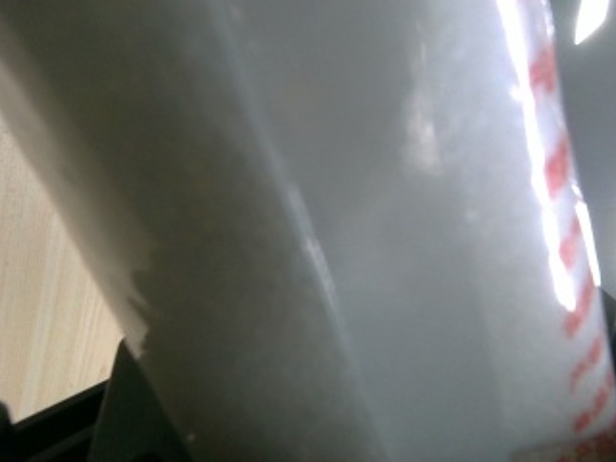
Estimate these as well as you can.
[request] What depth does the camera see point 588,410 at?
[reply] Around 2.3 in
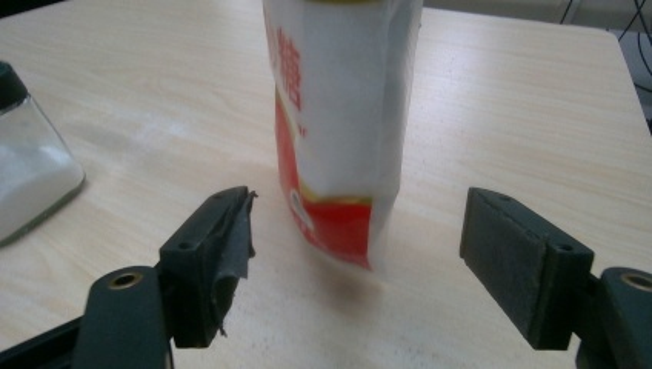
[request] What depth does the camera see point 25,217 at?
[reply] Around 7.9 in
